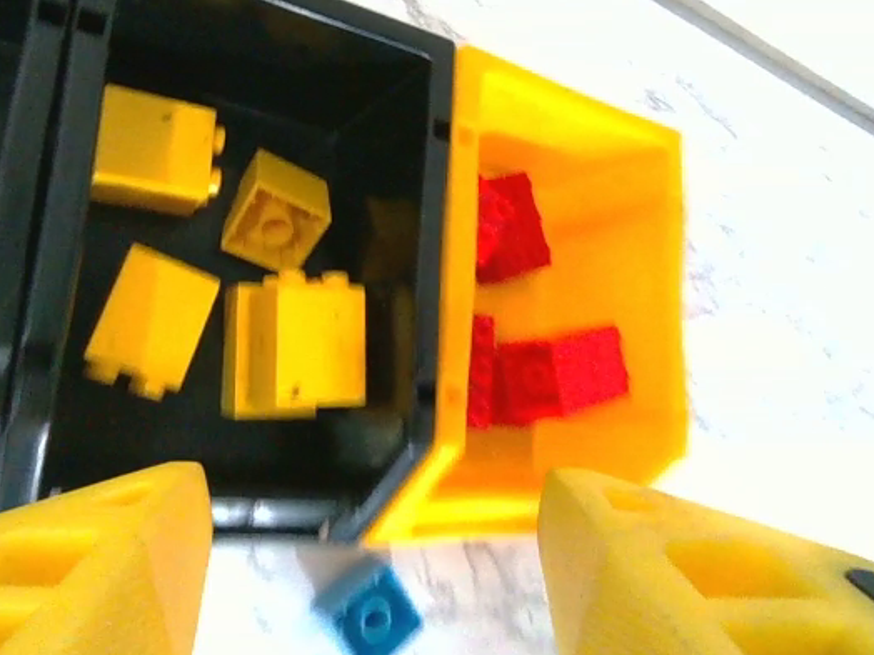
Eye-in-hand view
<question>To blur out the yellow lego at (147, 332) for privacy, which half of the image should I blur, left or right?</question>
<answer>Left</answer>
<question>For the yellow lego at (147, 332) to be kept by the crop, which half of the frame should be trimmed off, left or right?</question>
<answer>Right</answer>
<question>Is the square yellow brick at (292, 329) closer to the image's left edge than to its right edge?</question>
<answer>Yes</answer>
